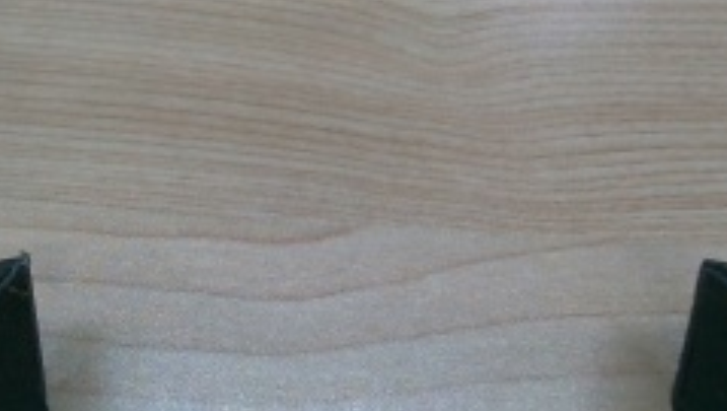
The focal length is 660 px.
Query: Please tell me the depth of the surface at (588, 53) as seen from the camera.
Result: about 0.131 m
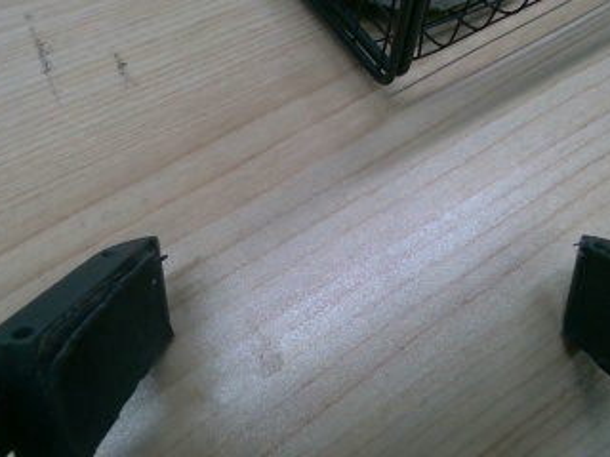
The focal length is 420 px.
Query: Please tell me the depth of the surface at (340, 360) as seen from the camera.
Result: about 0.093 m
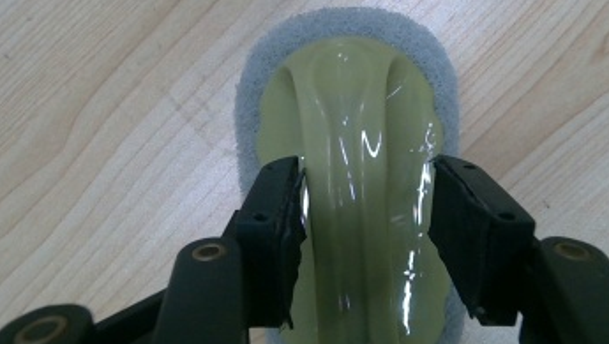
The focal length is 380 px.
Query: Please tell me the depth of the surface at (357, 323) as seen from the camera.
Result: about 0.101 m
